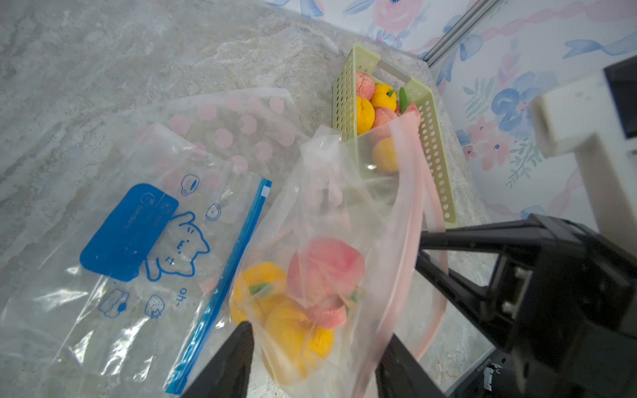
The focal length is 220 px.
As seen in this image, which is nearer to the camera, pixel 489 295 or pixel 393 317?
pixel 393 317

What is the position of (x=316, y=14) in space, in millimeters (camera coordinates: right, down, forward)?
(6, -408, 517)

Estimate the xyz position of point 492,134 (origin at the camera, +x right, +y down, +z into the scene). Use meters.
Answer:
(0.499, -0.177, 0.625)

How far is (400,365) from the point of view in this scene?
0.224 feet

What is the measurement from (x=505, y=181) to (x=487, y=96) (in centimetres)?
22.8

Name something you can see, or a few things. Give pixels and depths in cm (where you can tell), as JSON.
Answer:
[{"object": "clear zip-top bag", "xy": [347, 193]}, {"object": "pale green perforated basket", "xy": [344, 90], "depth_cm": 40.2}, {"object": "pink peach", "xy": [325, 266]}]

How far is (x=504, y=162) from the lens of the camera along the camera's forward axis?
0.607 meters

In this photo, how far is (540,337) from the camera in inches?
4.58

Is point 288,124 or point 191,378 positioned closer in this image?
point 191,378

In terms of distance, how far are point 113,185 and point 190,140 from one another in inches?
3.69

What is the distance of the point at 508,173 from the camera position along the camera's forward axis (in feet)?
1.974

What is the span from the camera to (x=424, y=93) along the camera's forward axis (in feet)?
1.564

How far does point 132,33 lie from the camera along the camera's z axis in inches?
11.69

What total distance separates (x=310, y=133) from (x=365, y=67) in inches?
6.81

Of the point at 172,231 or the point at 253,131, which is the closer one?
the point at 172,231

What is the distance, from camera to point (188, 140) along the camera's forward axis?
0.286 m

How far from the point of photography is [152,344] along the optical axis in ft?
0.714

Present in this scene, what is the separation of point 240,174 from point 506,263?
28.5 centimetres
